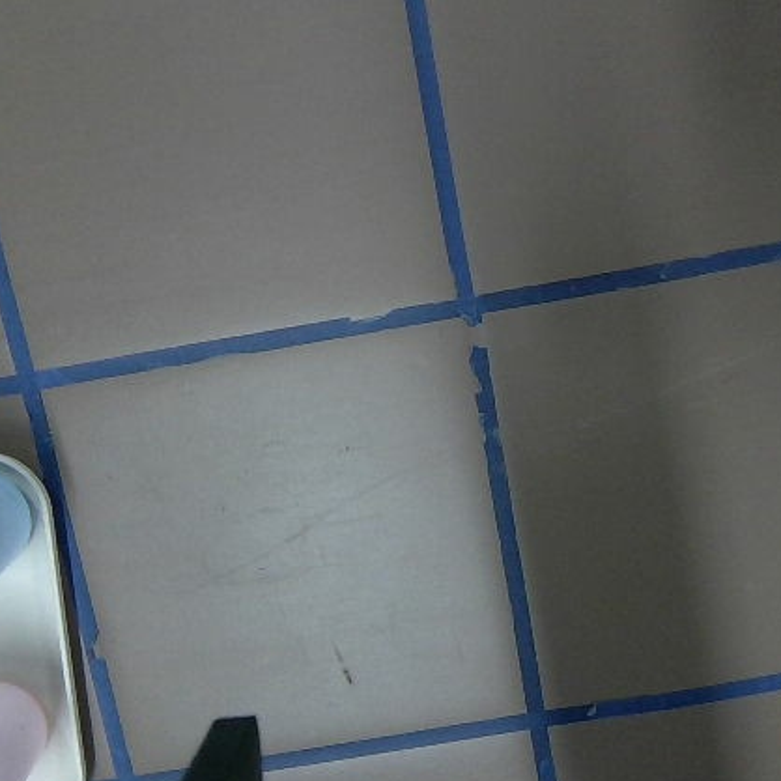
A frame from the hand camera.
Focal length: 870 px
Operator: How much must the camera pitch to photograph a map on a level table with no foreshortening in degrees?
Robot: Roughly 8°
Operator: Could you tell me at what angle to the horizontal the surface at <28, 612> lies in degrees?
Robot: Roughly 2°
